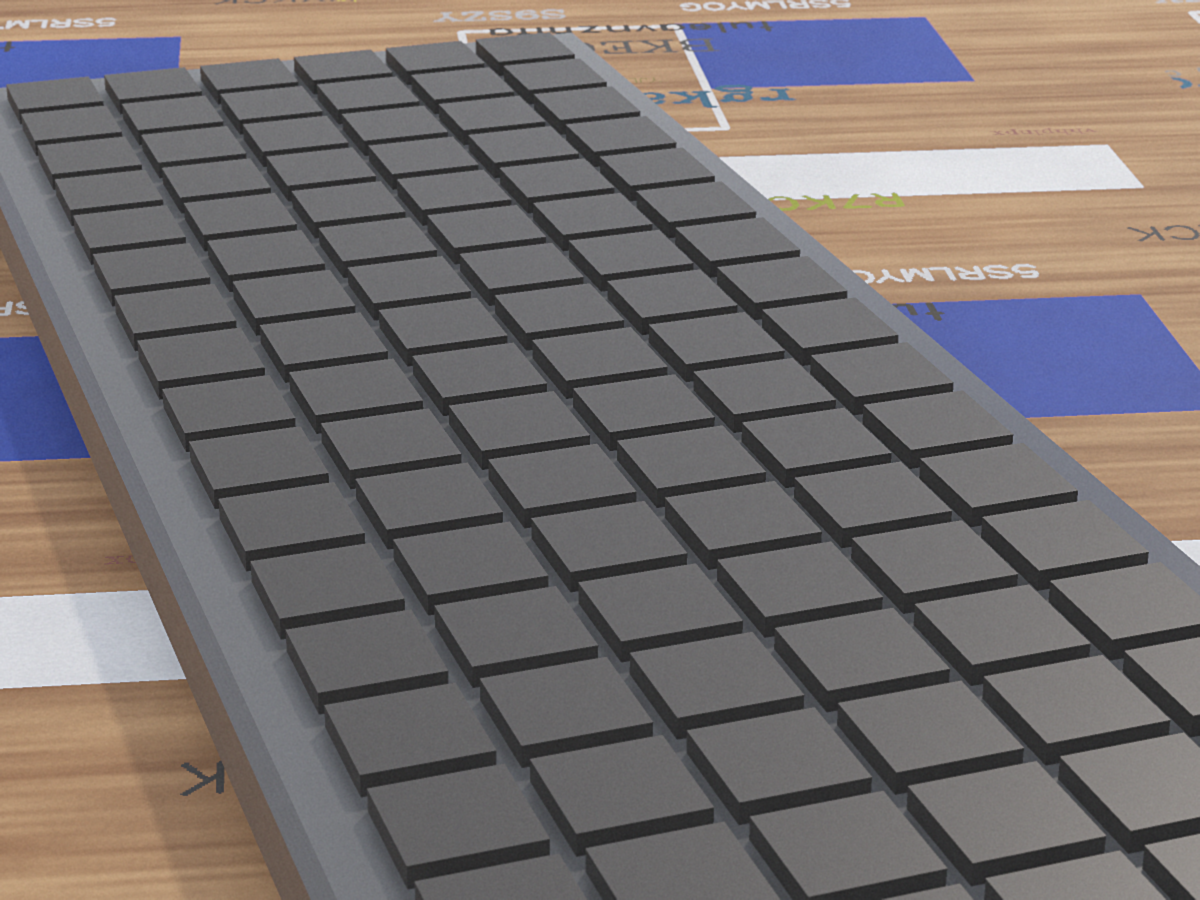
Prompt: Order the surface at (226,462) and the surface at (738,164) by distance to the camera: which is closest?
Response: The surface at (226,462)

Prompt: Order the surface at (1183,692) and the surface at (155,52) by distance to the camera: which is closest?
Response: The surface at (1183,692)

Prompt: Order the surface at (38,296) and the keyboard at (583,504) by distance to the camera: which is closest?
Response: The keyboard at (583,504)

